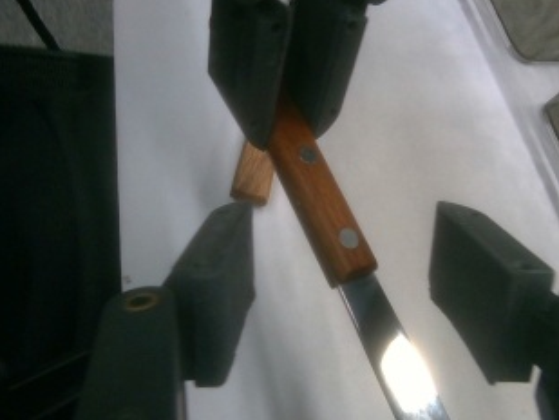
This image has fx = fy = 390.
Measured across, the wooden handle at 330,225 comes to 1.4 centimeters.
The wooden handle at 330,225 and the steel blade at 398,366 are 3.8 centimeters apart.
